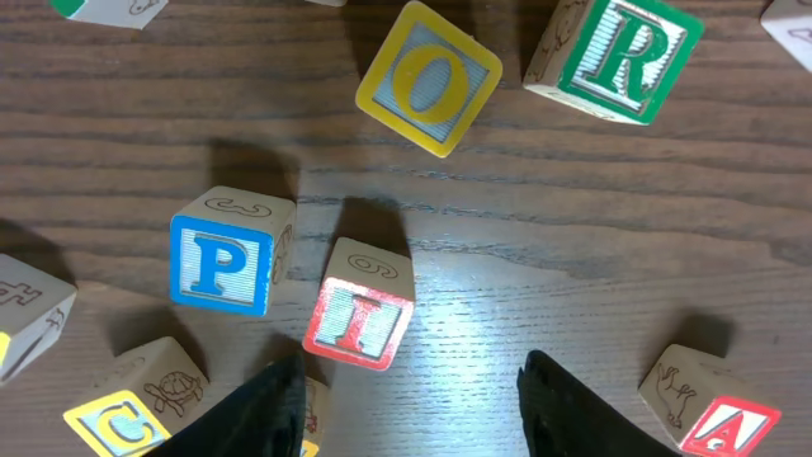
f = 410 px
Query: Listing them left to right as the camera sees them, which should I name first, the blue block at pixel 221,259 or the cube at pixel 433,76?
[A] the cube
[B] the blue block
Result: B
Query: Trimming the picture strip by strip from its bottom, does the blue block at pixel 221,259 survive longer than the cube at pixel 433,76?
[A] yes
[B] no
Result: B
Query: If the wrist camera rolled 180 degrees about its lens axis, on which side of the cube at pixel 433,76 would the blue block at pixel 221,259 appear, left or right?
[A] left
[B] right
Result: B
